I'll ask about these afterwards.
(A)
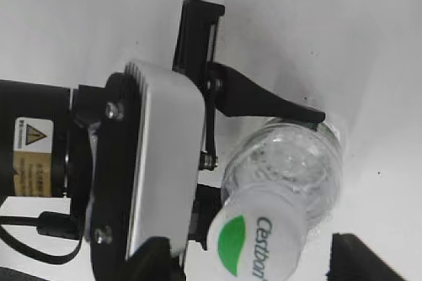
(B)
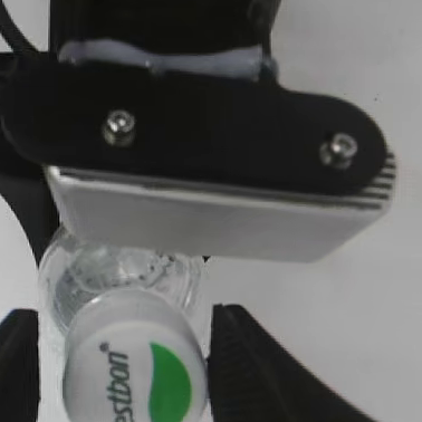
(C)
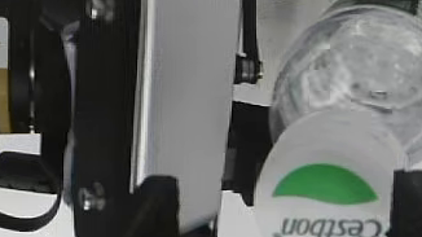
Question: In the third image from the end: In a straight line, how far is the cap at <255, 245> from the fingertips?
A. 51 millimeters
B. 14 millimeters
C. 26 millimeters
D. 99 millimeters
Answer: B. 14 millimeters

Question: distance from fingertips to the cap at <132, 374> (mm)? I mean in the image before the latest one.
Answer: 9 millimeters.

